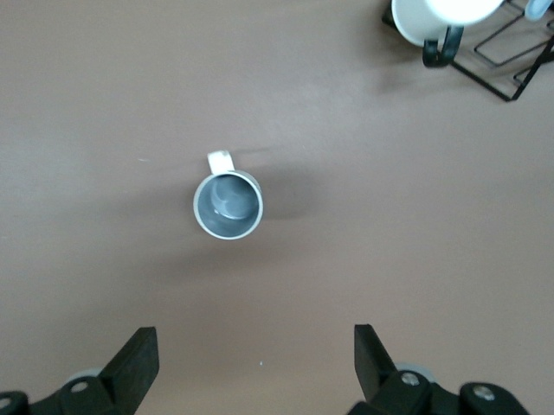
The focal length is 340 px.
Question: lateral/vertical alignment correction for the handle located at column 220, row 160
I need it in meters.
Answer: It needs 0.064 metres to the left and 0.091 metres up.

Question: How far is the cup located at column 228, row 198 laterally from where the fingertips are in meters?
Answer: Probably 0.062 metres to the left.

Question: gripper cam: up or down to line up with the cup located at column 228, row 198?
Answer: Go up.

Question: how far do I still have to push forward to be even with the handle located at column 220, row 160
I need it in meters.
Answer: 0.293 metres in the pointing direction.

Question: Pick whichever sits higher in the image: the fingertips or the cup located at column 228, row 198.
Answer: The cup located at column 228, row 198 is higher in the image.

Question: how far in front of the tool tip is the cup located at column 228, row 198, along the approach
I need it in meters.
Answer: 0.342 metres more.

